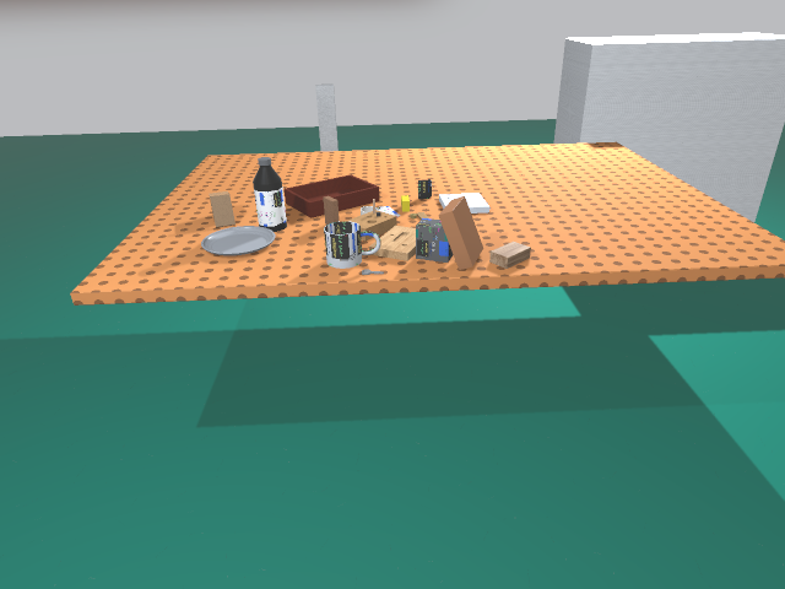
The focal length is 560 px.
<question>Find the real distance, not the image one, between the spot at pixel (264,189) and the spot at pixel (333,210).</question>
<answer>16.6 centimeters</answer>
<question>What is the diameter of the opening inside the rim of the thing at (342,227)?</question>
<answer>7.4 centimeters</answer>
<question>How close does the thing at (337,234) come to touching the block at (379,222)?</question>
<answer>7.7 centimeters</answer>
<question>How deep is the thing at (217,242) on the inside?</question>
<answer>1.2 centimeters</answer>
